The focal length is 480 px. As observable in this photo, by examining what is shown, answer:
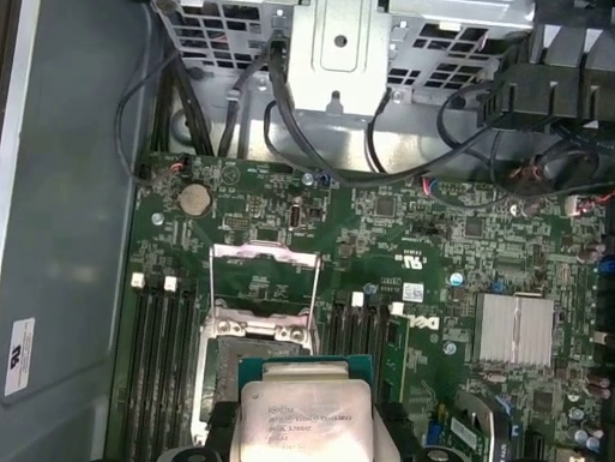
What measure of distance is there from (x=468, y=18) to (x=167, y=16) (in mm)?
158

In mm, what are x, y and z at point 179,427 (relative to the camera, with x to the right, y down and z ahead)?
(-81, 124, 293)

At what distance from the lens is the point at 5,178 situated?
0.156 meters

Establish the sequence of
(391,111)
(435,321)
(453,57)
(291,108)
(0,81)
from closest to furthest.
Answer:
(0,81) < (291,108) < (453,57) < (435,321) < (391,111)

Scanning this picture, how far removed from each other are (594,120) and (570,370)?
6.20 inches

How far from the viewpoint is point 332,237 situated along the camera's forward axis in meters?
0.308

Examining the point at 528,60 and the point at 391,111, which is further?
the point at 391,111

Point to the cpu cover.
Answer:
[264,256]

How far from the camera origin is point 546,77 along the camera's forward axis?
0.798ft

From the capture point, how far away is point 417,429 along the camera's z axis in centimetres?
30.1

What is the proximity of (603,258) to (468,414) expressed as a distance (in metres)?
0.138

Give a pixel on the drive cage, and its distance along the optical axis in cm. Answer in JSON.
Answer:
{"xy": [356, 15], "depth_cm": 23.5}

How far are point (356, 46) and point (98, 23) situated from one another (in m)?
0.128

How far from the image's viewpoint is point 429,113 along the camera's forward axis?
33.3 centimetres

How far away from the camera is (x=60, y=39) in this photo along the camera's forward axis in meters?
0.187

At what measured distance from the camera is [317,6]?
235mm

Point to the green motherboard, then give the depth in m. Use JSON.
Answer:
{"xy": [438, 256], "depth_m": 0.310}

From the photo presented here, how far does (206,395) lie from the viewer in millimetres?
294

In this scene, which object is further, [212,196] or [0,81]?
[212,196]

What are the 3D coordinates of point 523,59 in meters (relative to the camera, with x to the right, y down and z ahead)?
(0.108, -0.086, 0.245)
